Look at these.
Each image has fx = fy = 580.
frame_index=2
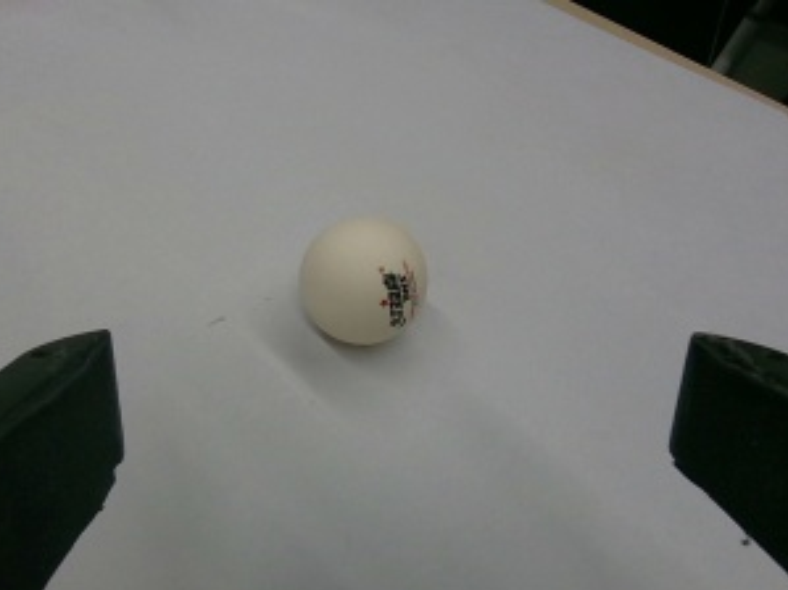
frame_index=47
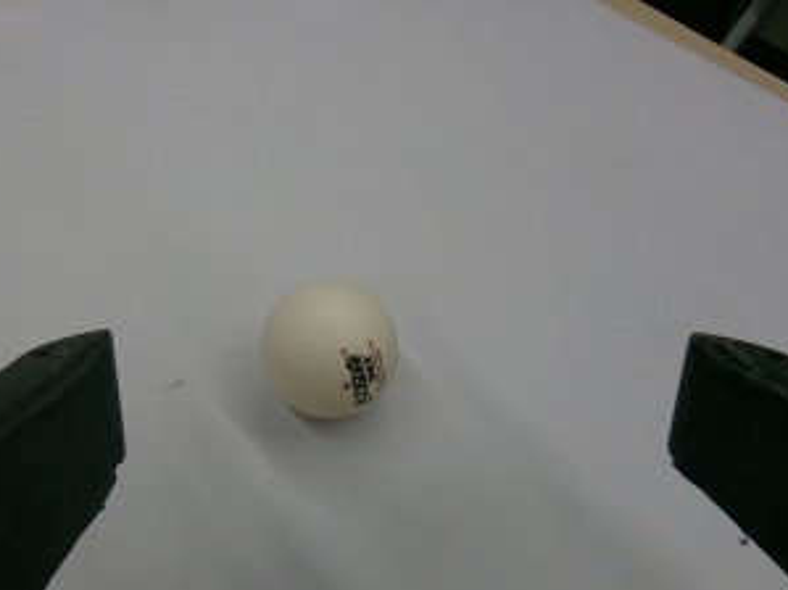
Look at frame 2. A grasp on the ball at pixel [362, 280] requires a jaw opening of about 3.8 cm.
